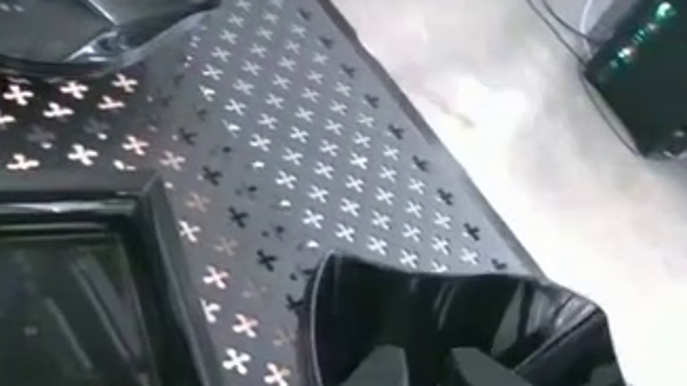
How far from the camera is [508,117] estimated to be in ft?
7.157

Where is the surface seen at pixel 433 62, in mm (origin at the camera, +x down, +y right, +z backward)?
(-403, 284, -2201)

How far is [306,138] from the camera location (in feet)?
0.786

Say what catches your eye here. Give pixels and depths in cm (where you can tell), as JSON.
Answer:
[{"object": "lobed plate", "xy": [538, 325]}, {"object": "square plate", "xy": [20, 330]}, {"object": "perforated stand", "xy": [315, 150], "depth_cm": 23.7}]

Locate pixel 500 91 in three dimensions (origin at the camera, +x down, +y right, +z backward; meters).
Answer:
(-0.323, 0.513, -2.261)

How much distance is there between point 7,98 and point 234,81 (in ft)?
0.239

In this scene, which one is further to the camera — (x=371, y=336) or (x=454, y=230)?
(x=454, y=230)

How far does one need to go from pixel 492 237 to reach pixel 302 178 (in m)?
0.072

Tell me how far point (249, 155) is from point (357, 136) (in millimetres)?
46

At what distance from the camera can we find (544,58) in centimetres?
255.3

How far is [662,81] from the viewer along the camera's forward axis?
2383 millimetres

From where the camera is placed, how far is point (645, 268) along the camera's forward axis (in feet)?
6.452

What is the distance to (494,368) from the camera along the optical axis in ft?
0.308

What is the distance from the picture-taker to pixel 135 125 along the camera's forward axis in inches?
8.20

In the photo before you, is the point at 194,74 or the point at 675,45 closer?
the point at 194,74

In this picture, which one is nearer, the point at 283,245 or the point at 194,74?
the point at 283,245

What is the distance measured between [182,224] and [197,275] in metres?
0.016

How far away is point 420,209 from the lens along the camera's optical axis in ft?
0.785
